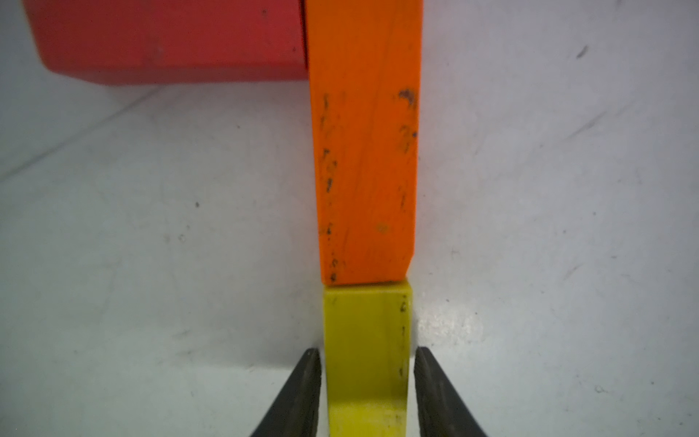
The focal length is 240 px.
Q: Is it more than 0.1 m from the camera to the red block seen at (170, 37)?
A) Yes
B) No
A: B)
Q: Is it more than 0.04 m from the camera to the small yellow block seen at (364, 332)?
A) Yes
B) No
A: A)
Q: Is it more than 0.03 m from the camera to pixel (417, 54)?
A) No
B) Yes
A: B)
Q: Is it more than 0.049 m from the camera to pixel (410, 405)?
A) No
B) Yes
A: B)
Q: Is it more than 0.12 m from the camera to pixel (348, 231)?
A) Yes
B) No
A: B)
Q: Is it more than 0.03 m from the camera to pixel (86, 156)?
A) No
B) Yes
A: B)
